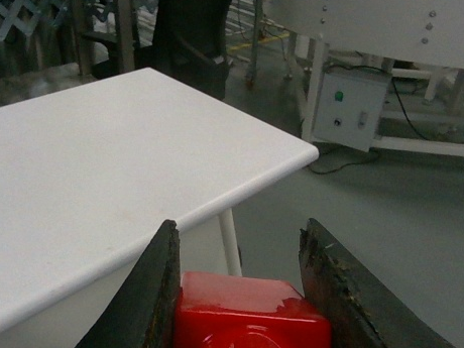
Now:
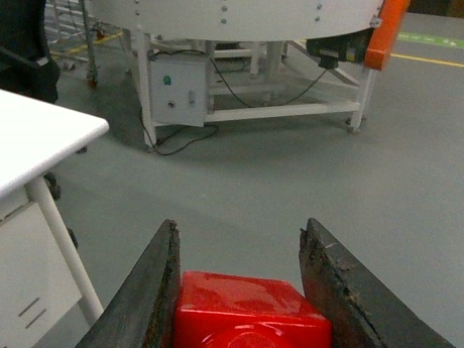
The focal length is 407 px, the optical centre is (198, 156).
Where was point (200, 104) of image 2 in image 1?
[370, 127]
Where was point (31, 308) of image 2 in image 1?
hidden
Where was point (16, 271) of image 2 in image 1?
hidden
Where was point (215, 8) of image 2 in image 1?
[418, 25]
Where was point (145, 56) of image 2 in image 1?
[320, 68]
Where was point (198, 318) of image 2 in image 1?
moved
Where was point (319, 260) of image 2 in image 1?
on the gripper
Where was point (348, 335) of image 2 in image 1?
on the gripper
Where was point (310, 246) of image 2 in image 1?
on the gripper
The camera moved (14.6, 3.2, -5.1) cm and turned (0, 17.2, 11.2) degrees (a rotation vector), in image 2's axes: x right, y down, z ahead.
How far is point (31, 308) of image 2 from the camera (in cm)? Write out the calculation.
Match in image 1: hidden, so can't triangulate
Estimated depth ≈ 80.0 cm
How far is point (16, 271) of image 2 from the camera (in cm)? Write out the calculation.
Match in image 1: hidden, so can't triangulate
Estimated depth ≈ 76.3 cm
